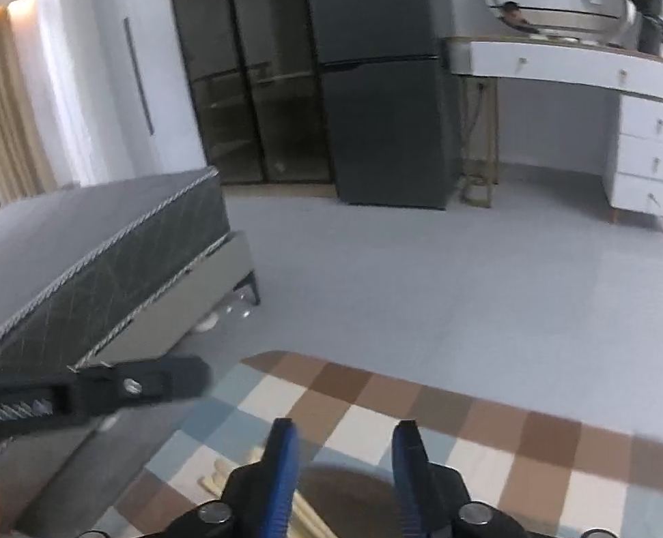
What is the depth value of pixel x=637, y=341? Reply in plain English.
The depth is 0.89 meters.

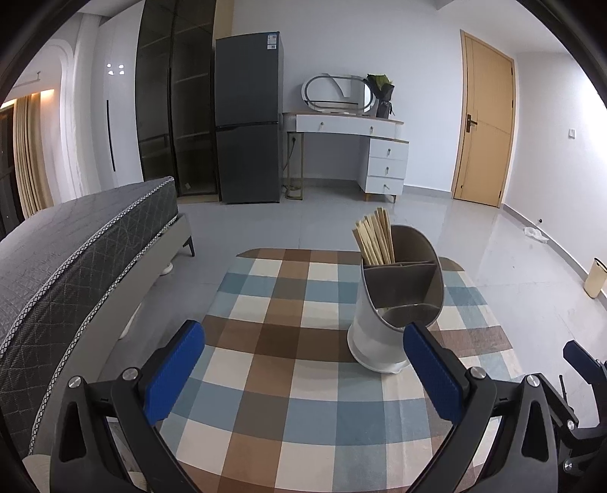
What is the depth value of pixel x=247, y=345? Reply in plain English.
The depth is 0.33 meters.

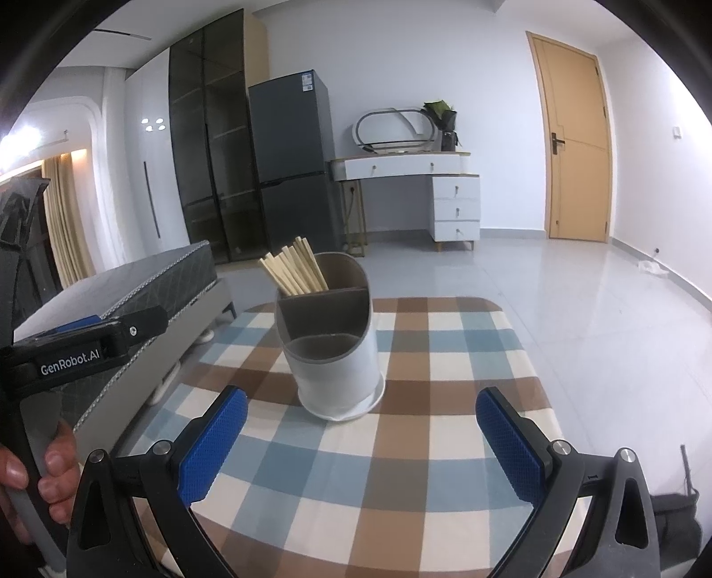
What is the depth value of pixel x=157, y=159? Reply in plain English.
The depth is 1.61 meters.

